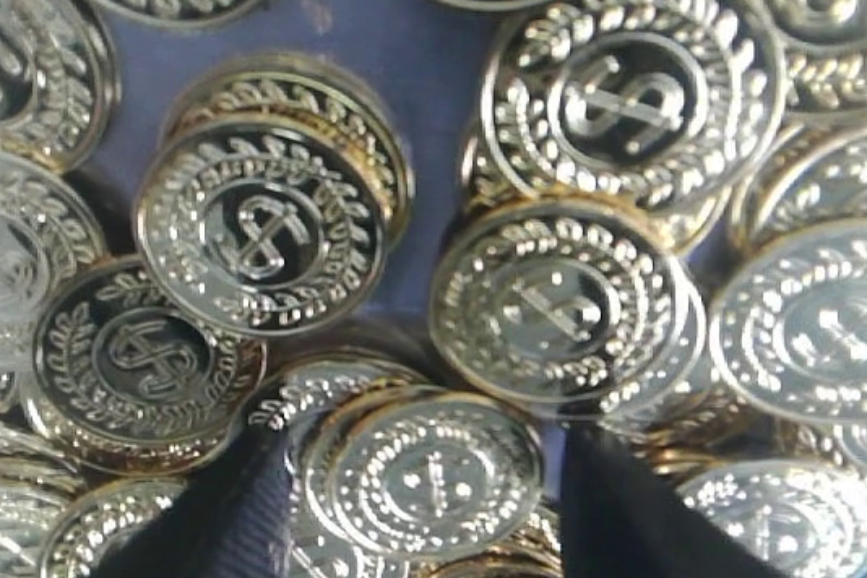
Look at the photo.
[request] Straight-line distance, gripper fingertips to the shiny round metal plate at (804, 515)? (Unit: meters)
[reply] 0.055 meters.
